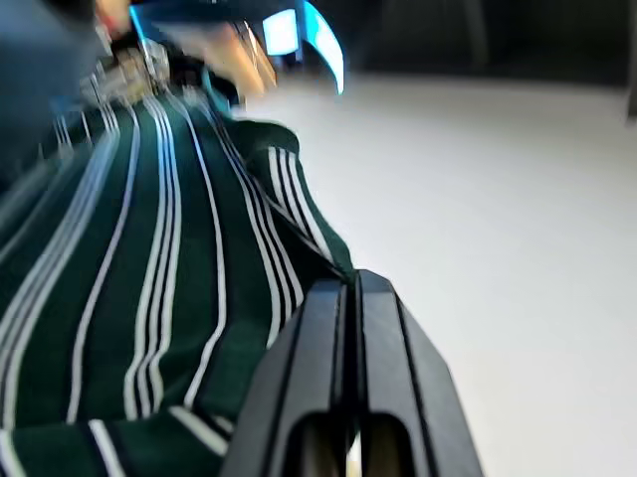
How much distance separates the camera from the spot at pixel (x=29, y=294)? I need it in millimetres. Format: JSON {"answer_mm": 88}
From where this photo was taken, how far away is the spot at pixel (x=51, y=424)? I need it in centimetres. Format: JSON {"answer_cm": 6.7}
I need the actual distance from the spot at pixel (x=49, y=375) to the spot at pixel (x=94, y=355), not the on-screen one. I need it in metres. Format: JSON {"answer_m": 0.010}
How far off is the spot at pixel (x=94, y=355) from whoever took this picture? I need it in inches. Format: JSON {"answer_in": 3.1}
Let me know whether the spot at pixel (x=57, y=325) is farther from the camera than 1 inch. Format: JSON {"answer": true}
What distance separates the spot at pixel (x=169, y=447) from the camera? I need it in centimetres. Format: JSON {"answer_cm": 6.5}
